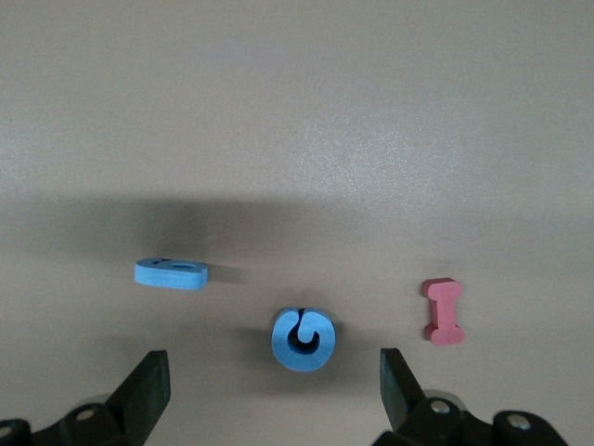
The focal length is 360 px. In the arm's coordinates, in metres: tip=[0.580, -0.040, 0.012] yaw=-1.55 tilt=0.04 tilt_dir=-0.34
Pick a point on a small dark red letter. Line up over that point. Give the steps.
Small dark red letter: pixel (443, 311)
Going straight down, the gripper lands at: (276, 344)
Error right in the picture ≈ 0.083 m
Error up in the picture ≈ 0.014 m
Picture right, in the arm's axes = (cos(yaw), sin(yaw)) = (cos(-1.55), sin(-1.55)) = (0.021, -1.000)
Picture up, in the arm's axes = (-sin(yaw), cos(yaw)) = (1.000, 0.021)
Move = error right * picture right + error up * picture up = 0.083 * (0.021, -1.000) + 0.014 * (1.000, 0.021) = (0.016, -0.083) m
Goal = tip + move = (0.580, -0.040) + (0.016, -0.083) = (0.596, -0.123) m
Distance to move = sqrt(0.016^2 + (-0.083)^2) = 0.085 m
Lined up to begin with (within 0.02 m)? 0.085 >= 0.02, so no
